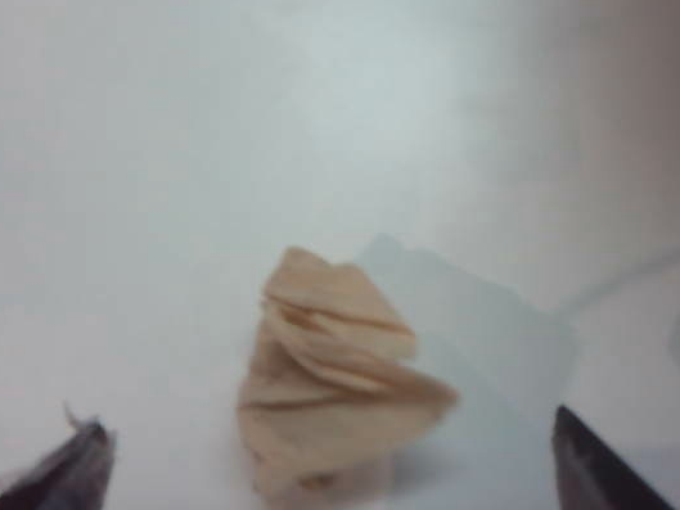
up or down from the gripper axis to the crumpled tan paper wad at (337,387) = down
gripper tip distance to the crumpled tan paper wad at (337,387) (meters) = 0.04
